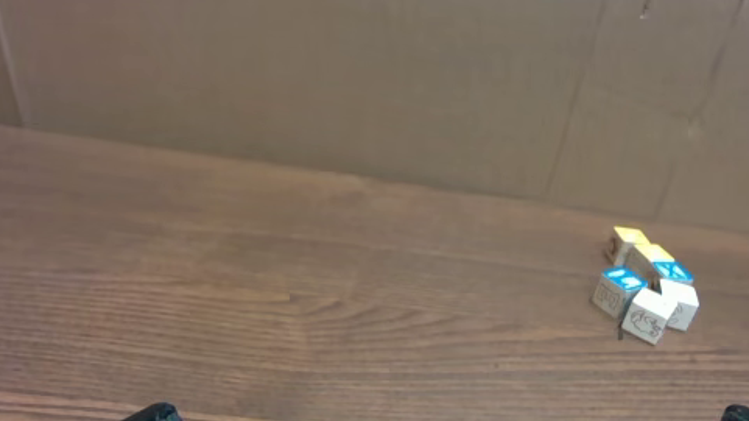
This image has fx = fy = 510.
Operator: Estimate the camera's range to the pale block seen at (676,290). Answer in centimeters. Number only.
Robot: 43
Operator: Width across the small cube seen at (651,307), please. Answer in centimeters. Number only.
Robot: 3
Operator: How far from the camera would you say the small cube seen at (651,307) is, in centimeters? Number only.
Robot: 40
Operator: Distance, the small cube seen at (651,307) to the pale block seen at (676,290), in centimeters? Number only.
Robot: 4
